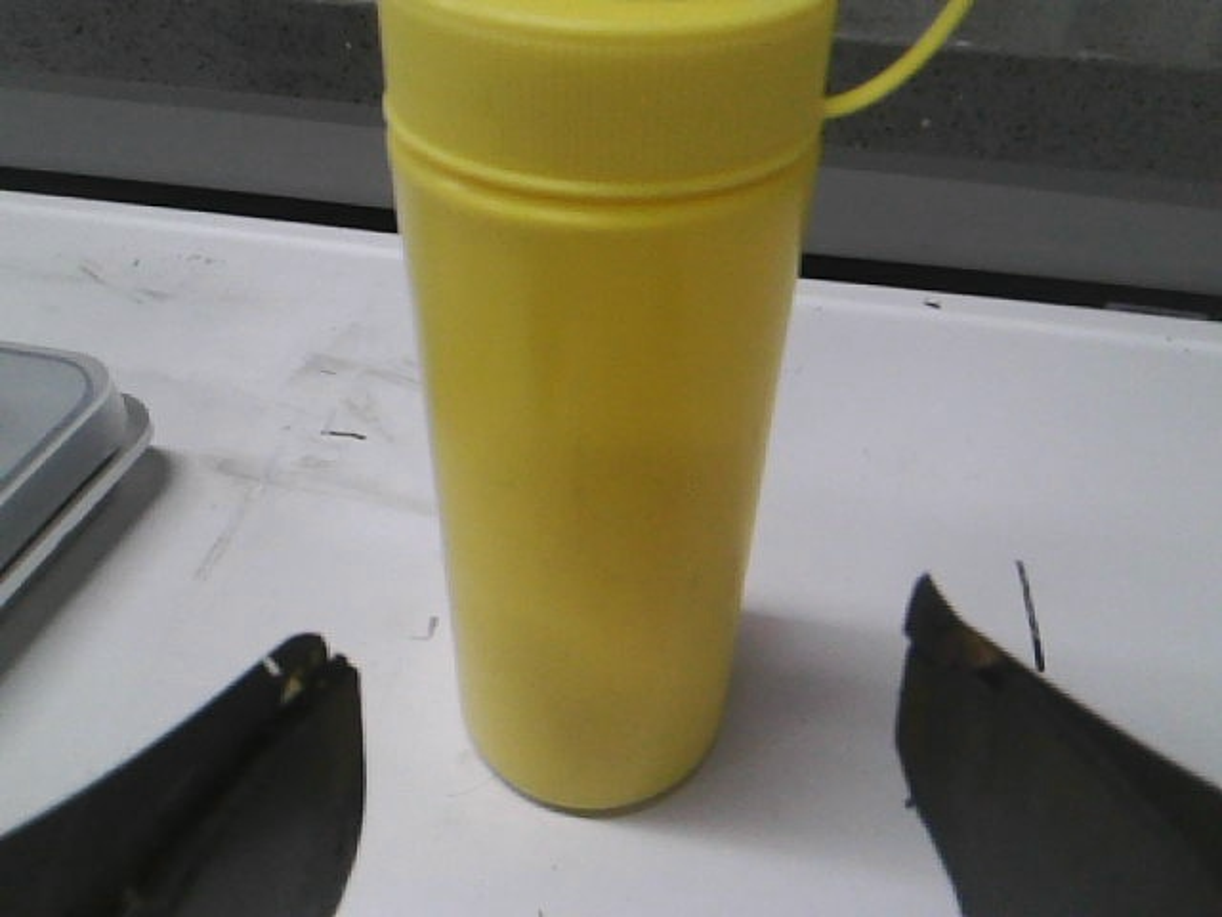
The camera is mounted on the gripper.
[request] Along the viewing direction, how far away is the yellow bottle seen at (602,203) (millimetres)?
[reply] 117 millimetres.
